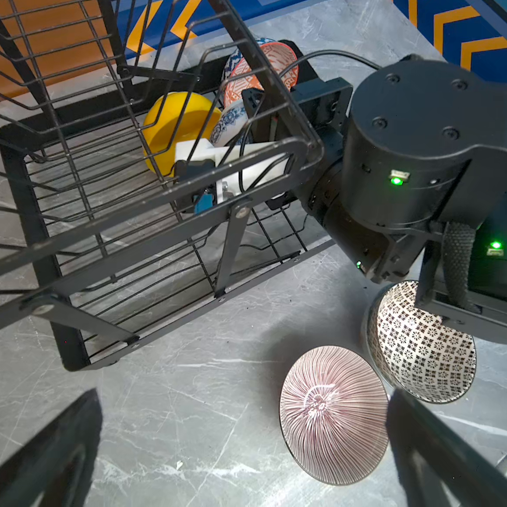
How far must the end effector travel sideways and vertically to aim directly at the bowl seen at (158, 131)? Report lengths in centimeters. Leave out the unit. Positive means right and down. (-9.1, -4.1)
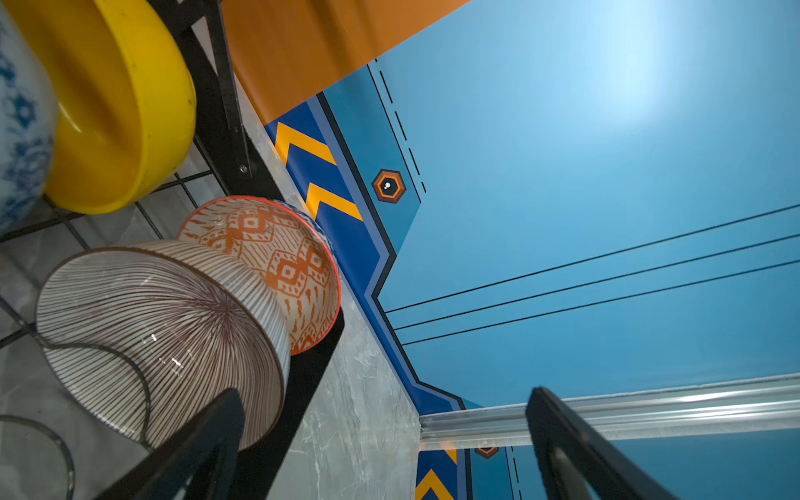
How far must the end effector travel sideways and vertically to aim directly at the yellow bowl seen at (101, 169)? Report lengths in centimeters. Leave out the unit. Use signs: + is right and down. (-14.4, -5.4)
